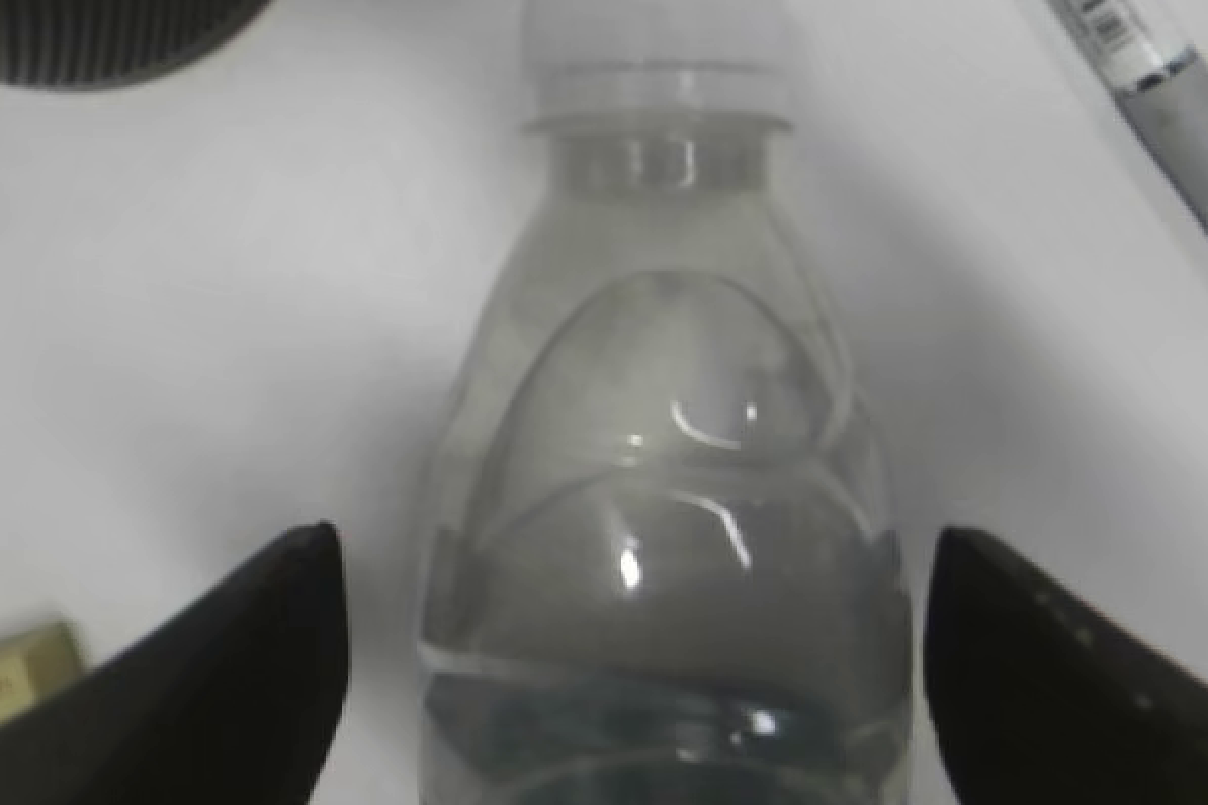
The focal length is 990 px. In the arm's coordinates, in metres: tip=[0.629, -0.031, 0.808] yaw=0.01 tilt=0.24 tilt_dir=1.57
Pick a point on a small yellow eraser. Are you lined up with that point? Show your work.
Small yellow eraser: pixel (11, 676)
Going straight down, the gripper lands at: (630, 594)
Error right in the picture ≈ -0.086 m
Error up in the picture ≈ -0.020 m
Picture right, in the arm's axes = (cos(yaw), sin(yaw)) = (cos(0.01), sin(0.01)) = (1.000, 0.010)
Picture up, in the arm's axes = (-sin(yaw), cos(yaw)) = (-0.010, 1.000)
Move = error right * picture right + error up * picture up = -0.086 * (1.000, 0.010) + (-0.020) * (-0.010, 1.000) = (-0.086, -0.021) m
New position = tip + move = (0.629, -0.031) + (-0.086, -0.021) = (0.543, -0.052) m
Distance to move = sqrt((-0.086)^2 + (-0.021)^2) = 0.089 m
Lined up (within 0.02 m)? 0.089 >= 0.02, so no
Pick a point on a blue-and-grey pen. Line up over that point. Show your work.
Blue-and-grey pen: pixel (1170, 96)
Going straight down, the gripper lands at: (630, 594)
Error right in the picture ≈ 0.075 m
Error up in the picture ≈ 0.062 m
Picture right, in the arm's axes = (cos(yaw), sin(yaw)) = (cos(0.01), sin(0.01)) = (1.000, 0.010)
Picture up, in the arm's axes = (-sin(yaw), cos(yaw)) = (-0.010, 1.000)
Move = error right * picture right + error up * picture up = 0.075 * (1.000, 0.010) + 0.062 * (-0.010, 1.000) = (0.074, 0.063) m
New position = tip + move = (0.629, -0.031) + (0.074, 0.063) = (0.703, 0.032) m
Distance to move = sqrt(0.074^2 + 0.063^2) = 0.097 m
Lined up to begin with (within 0.02 m)? 0.097 >= 0.02, so no
